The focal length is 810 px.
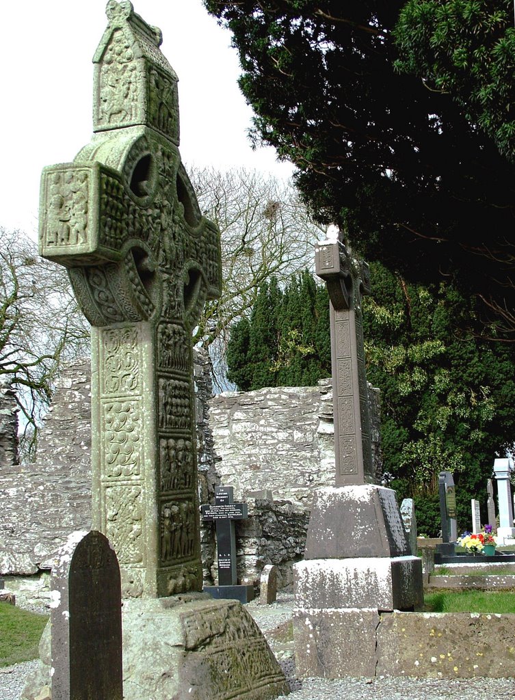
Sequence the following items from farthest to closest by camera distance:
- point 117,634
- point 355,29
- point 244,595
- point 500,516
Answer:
point 500,516 > point 244,595 > point 355,29 > point 117,634

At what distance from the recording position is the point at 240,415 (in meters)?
18.1

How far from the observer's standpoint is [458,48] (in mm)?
6102

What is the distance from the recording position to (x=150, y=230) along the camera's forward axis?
4.56 meters

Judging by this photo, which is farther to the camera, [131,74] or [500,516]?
[500,516]

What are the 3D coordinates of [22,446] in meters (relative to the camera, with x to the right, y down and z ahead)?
(-5.56, 2.27, 19.05)

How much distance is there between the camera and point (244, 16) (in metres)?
8.50

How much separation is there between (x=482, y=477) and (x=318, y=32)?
15.6m

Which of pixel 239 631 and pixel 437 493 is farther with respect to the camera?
pixel 437 493

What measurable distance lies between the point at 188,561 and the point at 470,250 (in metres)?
5.56

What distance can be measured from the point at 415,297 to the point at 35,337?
10197 mm

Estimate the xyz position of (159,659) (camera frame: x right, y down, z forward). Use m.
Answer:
(-0.47, 1.48, 3.86)

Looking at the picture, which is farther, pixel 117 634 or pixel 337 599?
pixel 337 599

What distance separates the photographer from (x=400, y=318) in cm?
2206

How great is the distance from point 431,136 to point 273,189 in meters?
17.6

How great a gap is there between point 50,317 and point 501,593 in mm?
14827

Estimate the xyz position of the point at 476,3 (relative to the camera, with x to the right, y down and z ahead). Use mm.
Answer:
(1607, -2548, 5918)

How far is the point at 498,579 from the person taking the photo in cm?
831

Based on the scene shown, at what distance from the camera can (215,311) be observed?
24203 millimetres

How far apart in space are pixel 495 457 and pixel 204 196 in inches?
462

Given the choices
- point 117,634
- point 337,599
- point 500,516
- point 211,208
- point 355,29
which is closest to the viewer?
point 117,634

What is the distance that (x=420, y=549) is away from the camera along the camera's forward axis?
15211 mm

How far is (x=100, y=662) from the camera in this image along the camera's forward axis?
315cm
